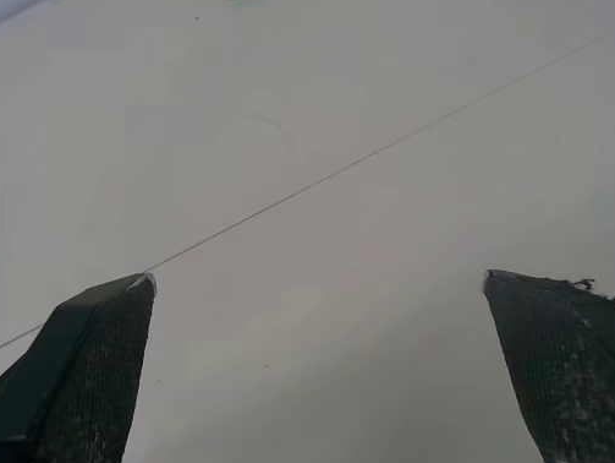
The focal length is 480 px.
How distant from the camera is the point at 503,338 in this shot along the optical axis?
9.7cm

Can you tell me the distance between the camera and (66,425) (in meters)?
0.060

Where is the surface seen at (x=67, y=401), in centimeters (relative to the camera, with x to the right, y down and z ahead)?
(-3.1, 2.2, 6.0)

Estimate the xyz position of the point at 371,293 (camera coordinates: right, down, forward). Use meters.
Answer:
(0.028, 0.028, 0.217)

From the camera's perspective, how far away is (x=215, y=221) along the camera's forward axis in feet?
0.886

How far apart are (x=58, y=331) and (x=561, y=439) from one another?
7.9cm

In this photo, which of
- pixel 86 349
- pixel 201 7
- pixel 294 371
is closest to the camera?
pixel 86 349

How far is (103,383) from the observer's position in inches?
2.78

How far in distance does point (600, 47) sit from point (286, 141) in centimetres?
18.0

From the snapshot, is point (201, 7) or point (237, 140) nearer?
point (237, 140)

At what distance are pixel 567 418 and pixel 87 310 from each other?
2.97 inches

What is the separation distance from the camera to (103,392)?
7.1 centimetres

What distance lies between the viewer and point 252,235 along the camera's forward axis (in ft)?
0.848

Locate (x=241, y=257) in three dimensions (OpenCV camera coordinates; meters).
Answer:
(-0.035, 0.014, 0.251)

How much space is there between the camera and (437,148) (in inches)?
10.33

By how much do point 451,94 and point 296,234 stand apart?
122 mm

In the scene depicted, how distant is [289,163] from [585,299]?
217 mm

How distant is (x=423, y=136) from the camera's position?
0.269m

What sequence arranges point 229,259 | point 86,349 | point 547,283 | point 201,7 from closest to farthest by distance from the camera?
point 86,349, point 547,283, point 229,259, point 201,7

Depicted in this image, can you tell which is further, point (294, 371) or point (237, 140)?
point (237, 140)

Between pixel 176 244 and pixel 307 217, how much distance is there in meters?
0.075

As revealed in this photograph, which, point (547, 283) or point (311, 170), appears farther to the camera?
point (311, 170)

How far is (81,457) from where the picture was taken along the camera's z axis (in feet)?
0.206
